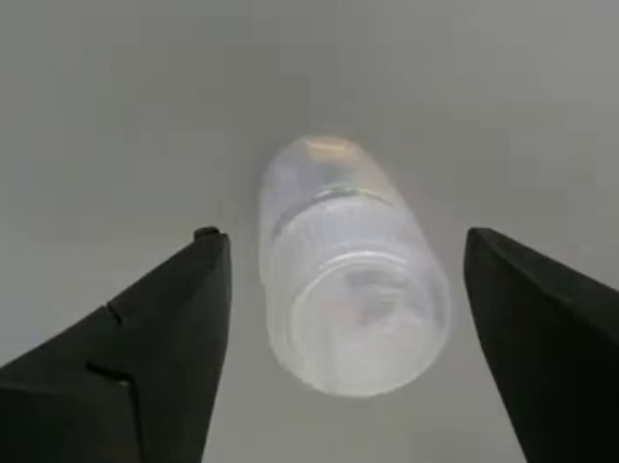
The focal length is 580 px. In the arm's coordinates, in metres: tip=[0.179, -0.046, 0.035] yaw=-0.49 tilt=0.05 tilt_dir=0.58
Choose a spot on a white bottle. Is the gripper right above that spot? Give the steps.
White bottle: pixel (355, 284)
Spot straight below the gripper: (362, 259)
Gap right in the image ≈ -0.003 m
Gap up in the image ≈ 0.003 m
Image right, in the arm's axes = (cos(yaw), sin(yaw)) = (cos(-0.49), sin(-0.49)) = (0.882, -0.471)
Image up, in the arm's axes = (-sin(yaw), cos(yaw)) = (0.471, 0.882)
Move = gap right · image right + gap up · image up = -0.003 · (0.882, -0.471) + 0.003 · (0.471, 0.882) = (-0.001, 0.004) m
Target = tip + move = (0.179, -0.046) + (-0.001, 0.004) = (0.178, -0.042) m
Distance to move = √((-0.001)² + 0.004²) = 0.004 m
Lined up (within 0.02 m)? 0.004 < 0.02, so yes
